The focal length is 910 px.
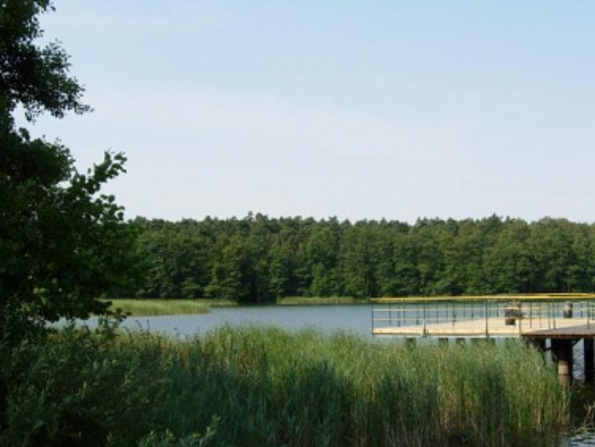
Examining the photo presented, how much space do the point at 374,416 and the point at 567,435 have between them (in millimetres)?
5514

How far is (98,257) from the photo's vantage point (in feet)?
30.9

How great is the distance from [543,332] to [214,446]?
816 inches

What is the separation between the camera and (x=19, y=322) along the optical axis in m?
7.59

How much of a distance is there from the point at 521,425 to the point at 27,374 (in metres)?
14.3

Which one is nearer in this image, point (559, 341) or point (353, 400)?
point (353, 400)

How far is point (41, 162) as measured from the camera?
34.0 ft

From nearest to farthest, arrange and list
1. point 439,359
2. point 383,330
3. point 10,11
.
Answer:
point 10,11 < point 439,359 < point 383,330

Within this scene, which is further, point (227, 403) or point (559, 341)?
point (559, 341)

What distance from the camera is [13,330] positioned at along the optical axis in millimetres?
7446

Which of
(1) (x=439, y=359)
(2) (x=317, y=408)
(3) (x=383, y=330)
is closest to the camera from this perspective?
(2) (x=317, y=408)

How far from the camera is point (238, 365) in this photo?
17086mm

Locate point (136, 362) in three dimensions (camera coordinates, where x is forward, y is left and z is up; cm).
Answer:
(763, 130, -113)

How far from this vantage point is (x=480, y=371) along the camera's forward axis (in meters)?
18.6

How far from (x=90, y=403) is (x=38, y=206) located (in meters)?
2.81

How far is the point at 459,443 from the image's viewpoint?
58.9ft

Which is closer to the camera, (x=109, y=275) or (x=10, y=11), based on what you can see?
(x=109, y=275)

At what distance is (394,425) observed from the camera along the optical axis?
55.5 ft

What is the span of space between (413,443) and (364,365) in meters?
1.71

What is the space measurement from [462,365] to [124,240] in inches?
399

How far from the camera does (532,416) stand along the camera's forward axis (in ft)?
63.3

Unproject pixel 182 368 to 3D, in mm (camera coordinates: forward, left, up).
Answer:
(15606, 1912, -2427)

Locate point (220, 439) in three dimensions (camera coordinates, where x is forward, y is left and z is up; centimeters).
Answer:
(1287, 105, -299)
